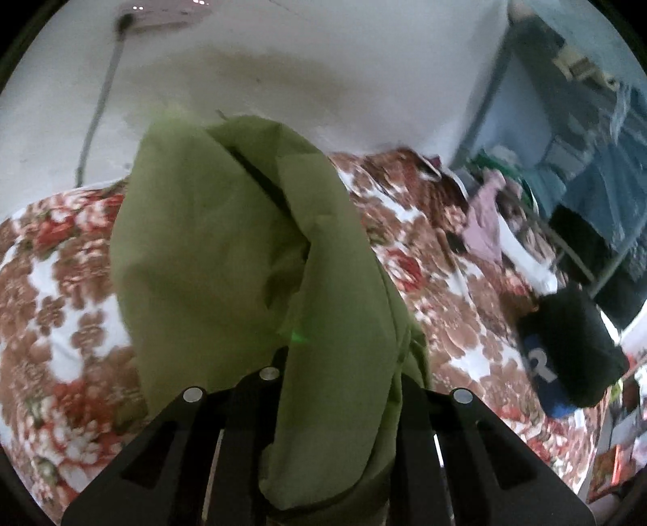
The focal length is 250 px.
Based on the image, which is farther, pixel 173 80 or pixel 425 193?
pixel 425 193

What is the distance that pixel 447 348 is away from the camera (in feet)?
1.42

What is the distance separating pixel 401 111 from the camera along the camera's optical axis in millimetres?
685

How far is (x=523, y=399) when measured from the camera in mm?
367

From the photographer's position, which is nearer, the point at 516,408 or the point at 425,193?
the point at 516,408

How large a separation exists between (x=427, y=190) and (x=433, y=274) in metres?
0.39

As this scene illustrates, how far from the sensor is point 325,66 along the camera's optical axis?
0.48 m

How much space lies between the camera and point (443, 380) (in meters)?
0.38

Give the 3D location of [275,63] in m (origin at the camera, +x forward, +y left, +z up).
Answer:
(0.419, 0.121, 0.470)

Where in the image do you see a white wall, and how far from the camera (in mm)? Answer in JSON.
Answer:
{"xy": [283, 61], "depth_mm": 422}

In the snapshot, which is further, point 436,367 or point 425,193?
point 425,193

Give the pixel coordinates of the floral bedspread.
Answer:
(61, 283)

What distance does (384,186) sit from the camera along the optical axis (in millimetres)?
736

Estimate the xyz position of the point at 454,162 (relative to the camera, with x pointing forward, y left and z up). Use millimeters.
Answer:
(1021, -614, 511)

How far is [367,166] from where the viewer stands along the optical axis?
0.73 m

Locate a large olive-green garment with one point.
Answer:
[227,243]

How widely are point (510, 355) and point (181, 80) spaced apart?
38.25 inches

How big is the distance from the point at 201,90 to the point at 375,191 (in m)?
0.55

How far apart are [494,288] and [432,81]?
0.72 metres

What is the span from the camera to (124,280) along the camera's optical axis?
0.13m
